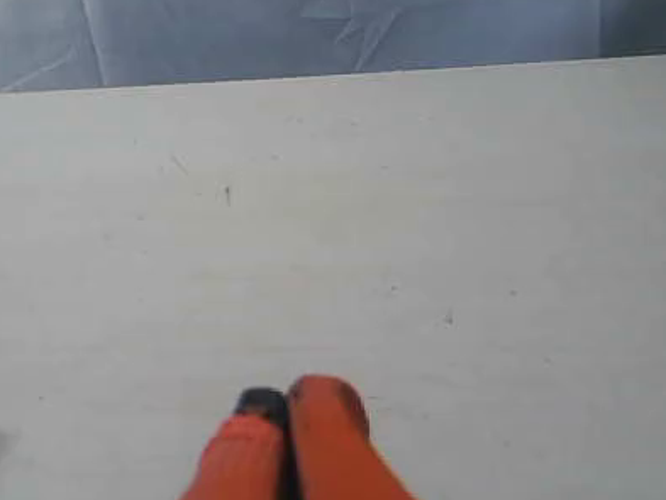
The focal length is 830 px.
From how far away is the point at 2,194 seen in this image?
523 mm

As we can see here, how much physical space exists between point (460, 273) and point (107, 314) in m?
0.182

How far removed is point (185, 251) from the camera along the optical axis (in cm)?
46.2

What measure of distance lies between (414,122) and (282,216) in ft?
0.473

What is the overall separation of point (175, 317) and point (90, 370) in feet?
0.164

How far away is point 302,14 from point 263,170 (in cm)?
23.7

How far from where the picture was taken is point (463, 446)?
345mm

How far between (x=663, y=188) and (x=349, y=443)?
0.445 meters

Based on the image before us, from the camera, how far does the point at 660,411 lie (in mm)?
358

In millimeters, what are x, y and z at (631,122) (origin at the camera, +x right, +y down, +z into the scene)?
(197, -85, 569)

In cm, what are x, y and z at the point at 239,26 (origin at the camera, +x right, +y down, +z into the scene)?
(-8.2, -19.6, 72.3)

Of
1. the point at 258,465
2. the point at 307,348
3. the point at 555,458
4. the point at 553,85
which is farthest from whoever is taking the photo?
the point at 553,85

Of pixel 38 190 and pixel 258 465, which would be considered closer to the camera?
pixel 258 465

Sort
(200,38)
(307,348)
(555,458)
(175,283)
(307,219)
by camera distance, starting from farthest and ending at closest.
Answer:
(200,38) → (307,219) → (175,283) → (307,348) → (555,458)

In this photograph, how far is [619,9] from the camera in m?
0.705

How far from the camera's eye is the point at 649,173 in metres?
0.512

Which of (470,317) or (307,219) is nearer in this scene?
(470,317)

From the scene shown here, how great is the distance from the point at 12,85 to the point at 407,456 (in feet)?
1.899

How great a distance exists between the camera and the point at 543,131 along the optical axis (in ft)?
1.845

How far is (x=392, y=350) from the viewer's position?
39.3 centimetres

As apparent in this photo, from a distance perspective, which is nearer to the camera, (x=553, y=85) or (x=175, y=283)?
(x=175, y=283)

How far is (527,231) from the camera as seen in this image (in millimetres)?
467

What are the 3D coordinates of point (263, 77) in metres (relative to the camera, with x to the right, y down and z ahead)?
(-0.063, -0.157, 0.752)
